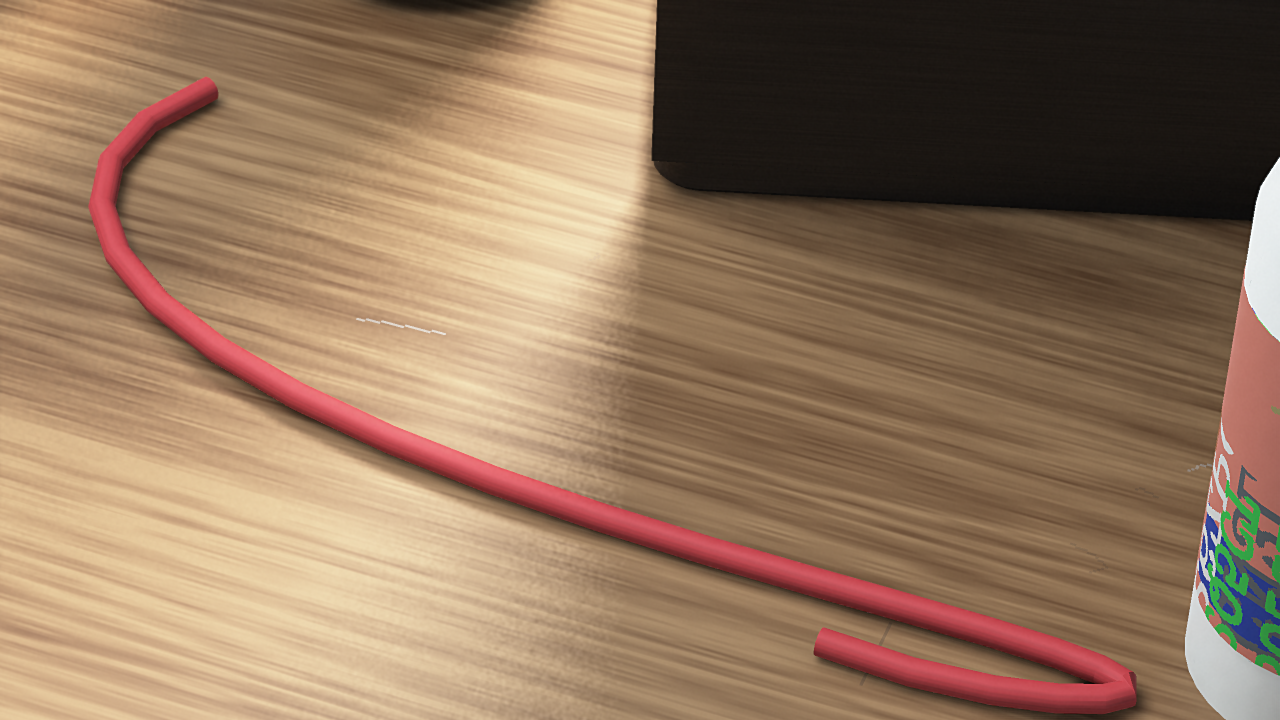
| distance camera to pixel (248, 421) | 69 cm |
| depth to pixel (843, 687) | 65 cm |
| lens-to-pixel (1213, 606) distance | 63 cm |
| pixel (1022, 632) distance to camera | 65 cm |
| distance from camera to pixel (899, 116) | 72 cm |
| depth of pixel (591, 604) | 66 cm |
